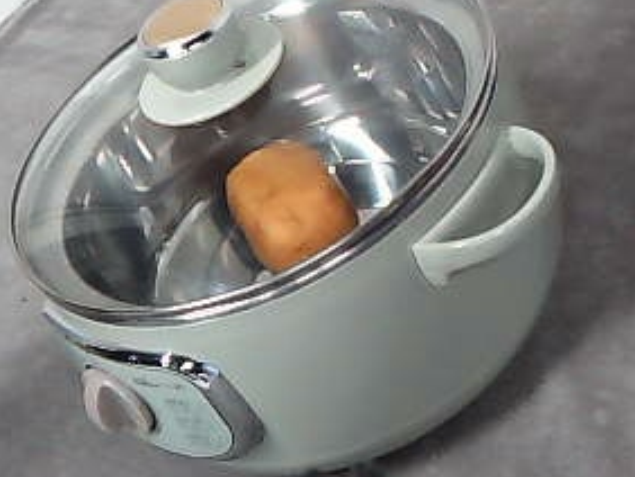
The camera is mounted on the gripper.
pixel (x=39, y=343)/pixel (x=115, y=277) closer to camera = pixel (x=115, y=277)
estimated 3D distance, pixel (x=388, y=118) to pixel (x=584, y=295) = 136 millimetres
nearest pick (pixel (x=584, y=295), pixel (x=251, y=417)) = pixel (x=251, y=417)
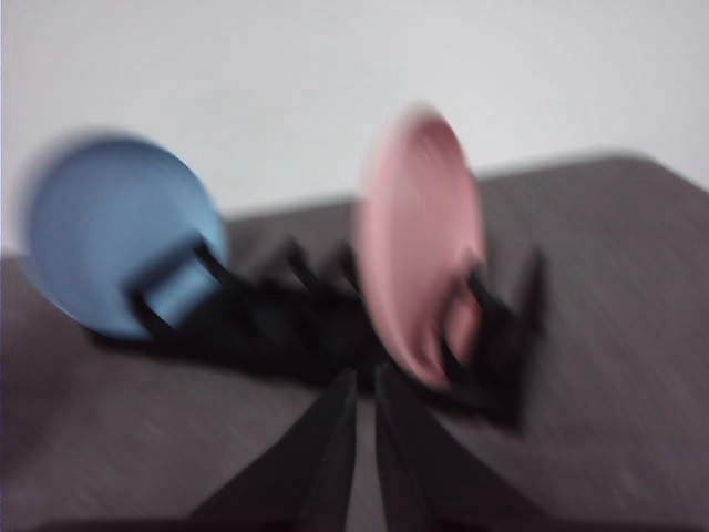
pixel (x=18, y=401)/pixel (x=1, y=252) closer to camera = pixel (x=18, y=401)
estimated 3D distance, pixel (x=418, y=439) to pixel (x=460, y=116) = 677 millimetres
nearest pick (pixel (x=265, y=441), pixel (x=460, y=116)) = pixel (x=265, y=441)
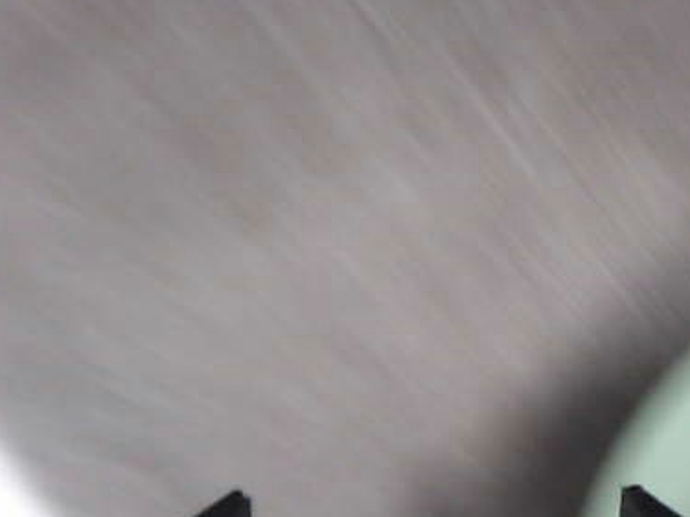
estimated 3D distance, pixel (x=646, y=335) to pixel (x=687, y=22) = 84 millimetres
